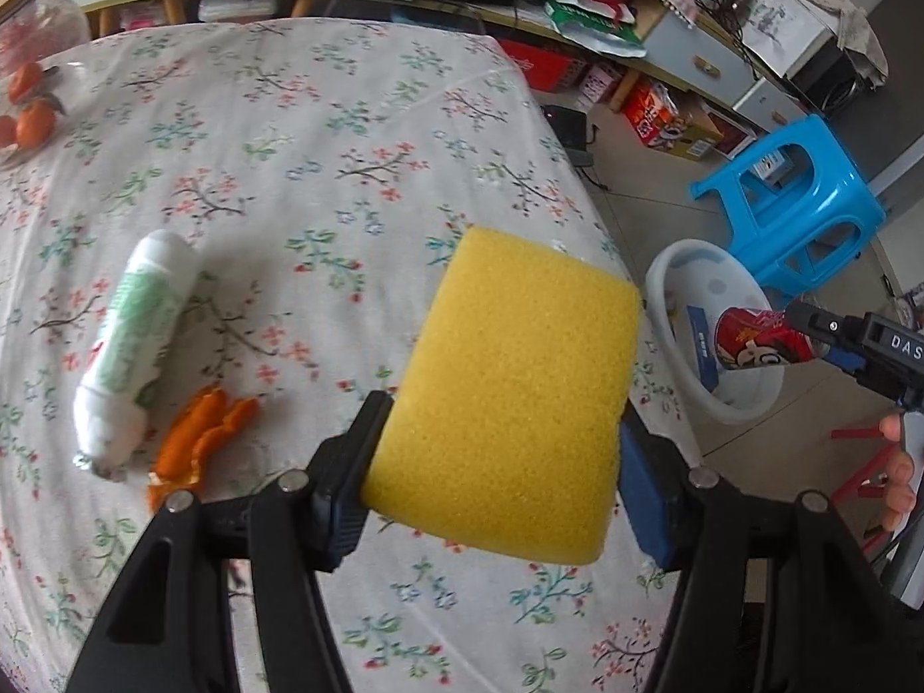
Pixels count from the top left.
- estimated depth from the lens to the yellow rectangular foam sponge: 91 mm
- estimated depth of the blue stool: 796 mm
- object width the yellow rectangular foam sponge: 56 mm
